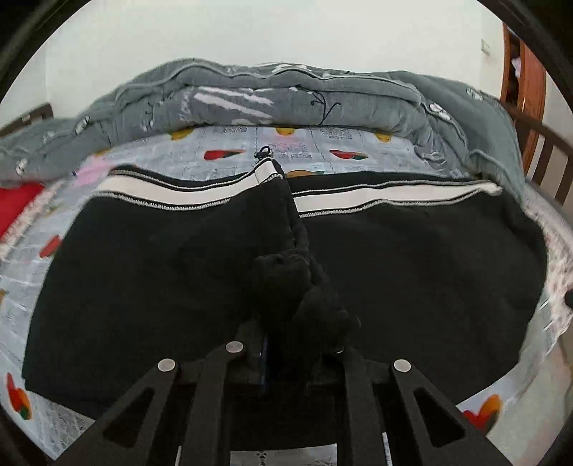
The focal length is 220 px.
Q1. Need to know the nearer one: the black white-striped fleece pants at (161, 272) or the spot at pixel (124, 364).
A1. The spot at pixel (124, 364)

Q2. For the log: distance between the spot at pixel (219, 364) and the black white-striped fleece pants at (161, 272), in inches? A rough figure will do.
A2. 4 inches

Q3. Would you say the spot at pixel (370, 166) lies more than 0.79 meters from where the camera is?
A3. Nope

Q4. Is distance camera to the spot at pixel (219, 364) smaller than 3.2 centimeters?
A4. Nope

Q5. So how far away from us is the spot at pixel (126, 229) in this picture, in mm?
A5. 164 millimeters

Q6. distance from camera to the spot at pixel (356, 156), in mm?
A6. 392 millimeters

